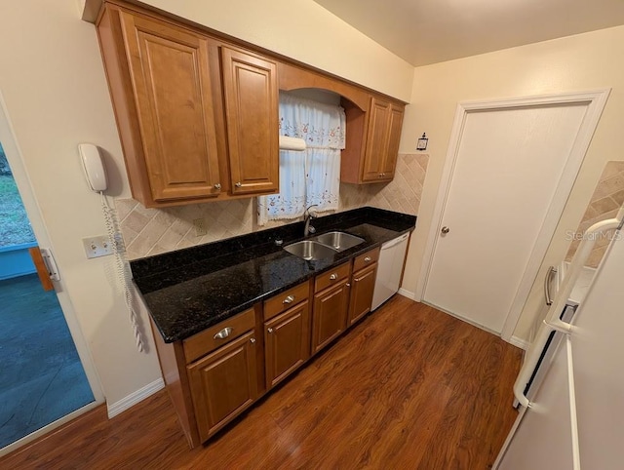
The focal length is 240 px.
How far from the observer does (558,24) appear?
1499 mm

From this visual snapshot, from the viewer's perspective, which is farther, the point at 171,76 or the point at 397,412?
the point at 397,412

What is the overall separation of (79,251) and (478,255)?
2955mm

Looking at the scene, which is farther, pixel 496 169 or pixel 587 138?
pixel 496 169

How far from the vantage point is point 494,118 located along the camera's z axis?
2.00 meters

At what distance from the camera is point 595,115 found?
5.26ft

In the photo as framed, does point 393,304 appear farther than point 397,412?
Yes

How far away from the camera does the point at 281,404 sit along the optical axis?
1.60m

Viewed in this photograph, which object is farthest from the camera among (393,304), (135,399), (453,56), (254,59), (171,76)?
(393,304)

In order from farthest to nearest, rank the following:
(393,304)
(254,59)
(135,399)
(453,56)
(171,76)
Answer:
(393,304), (453,56), (135,399), (254,59), (171,76)

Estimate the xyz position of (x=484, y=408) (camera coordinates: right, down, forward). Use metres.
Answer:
(1.16, 1.17, 1.63)

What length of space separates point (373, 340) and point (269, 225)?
138cm

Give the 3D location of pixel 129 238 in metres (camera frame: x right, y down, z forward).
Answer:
(-1.00, 0.02, 1.33)

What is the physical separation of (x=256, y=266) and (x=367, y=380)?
46.5 inches

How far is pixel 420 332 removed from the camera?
7.58ft

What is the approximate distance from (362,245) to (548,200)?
4.82 ft

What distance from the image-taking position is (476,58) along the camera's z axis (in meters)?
1.97

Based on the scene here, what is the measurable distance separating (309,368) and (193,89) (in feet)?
6.31

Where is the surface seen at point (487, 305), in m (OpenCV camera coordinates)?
(1.69, 0.68, 2.34)

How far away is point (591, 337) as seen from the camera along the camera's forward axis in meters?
0.60

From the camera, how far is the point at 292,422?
4.92 feet

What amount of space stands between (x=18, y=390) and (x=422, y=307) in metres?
3.31

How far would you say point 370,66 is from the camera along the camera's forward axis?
1.83 meters
